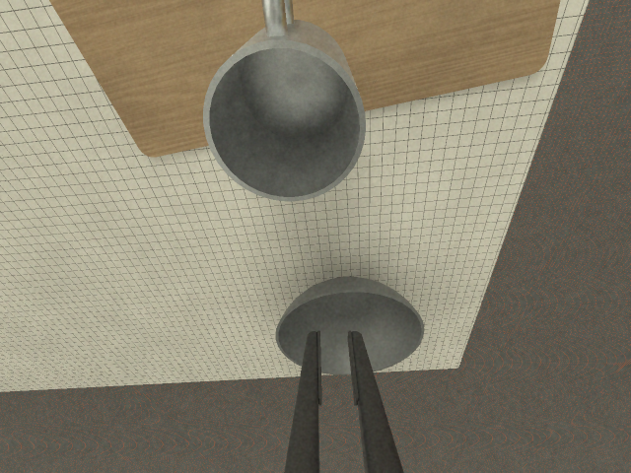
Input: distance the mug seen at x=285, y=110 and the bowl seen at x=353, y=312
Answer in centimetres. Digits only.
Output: 25
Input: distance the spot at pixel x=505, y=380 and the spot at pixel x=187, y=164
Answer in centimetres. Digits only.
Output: 248
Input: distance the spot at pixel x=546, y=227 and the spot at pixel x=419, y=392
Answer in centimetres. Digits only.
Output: 147
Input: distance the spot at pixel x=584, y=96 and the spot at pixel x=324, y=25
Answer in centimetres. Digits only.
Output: 113
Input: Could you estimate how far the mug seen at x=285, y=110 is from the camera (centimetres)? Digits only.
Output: 23
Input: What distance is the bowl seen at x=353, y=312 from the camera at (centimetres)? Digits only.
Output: 39
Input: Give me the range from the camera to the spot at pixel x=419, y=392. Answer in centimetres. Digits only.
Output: 218
